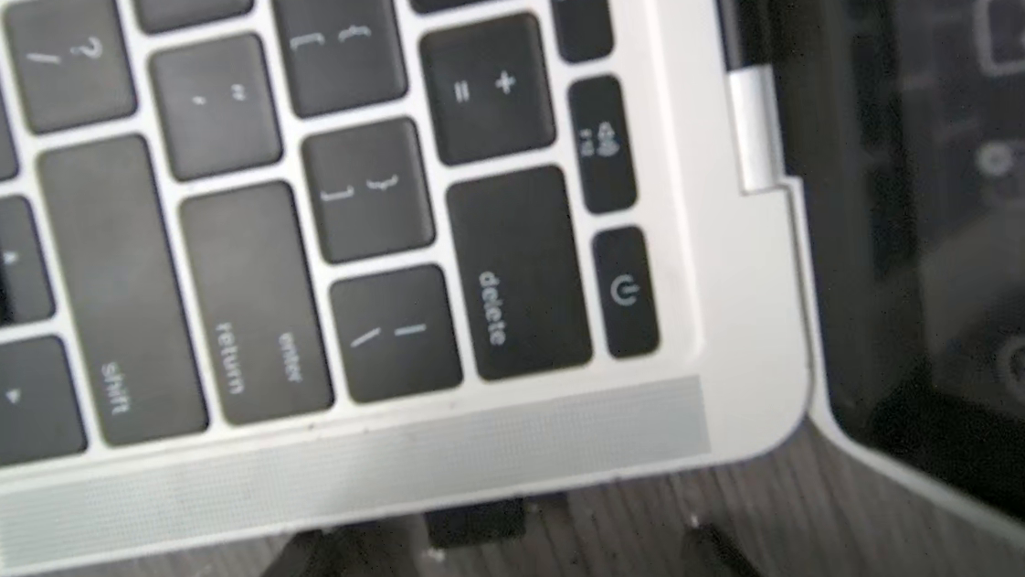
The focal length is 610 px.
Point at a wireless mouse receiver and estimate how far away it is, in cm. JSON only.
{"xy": [476, 522], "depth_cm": 9.1}
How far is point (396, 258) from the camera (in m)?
0.087
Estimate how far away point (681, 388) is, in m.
0.086
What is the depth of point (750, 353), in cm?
8.5
